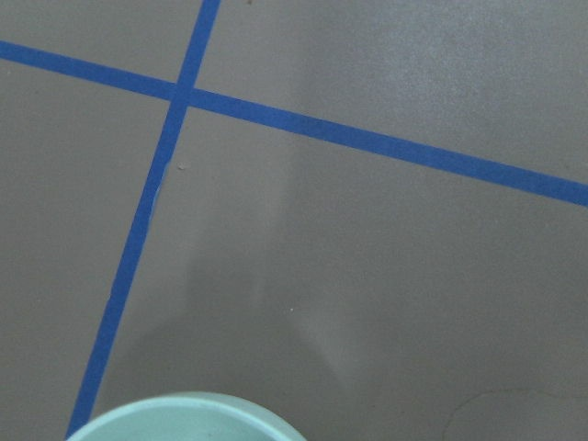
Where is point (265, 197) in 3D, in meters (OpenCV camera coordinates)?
(-0.014, -0.011, 0.215)

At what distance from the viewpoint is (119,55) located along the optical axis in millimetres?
231

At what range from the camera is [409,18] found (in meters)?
0.21

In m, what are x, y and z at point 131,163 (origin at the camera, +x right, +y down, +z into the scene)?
(-0.086, -0.030, 0.225)

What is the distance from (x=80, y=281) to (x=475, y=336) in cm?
20.0

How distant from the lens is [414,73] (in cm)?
21.0

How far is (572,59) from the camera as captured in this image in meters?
0.20

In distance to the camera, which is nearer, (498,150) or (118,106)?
(498,150)

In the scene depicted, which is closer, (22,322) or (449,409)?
(449,409)

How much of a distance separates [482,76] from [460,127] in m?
0.03

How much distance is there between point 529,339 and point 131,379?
0.637 ft

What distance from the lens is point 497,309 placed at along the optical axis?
0.20 m

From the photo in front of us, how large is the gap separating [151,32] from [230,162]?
0.281 ft

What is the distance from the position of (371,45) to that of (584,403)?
0.642 feet

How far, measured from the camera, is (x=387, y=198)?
0.21 meters

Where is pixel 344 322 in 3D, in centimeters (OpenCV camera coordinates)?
(2.5, 5.0, 20.5)

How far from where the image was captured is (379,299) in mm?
204

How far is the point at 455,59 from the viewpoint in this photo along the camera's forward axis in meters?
0.21

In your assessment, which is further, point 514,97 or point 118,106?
point 118,106

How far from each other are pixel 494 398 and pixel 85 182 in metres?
0.23

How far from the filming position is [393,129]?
0.21m
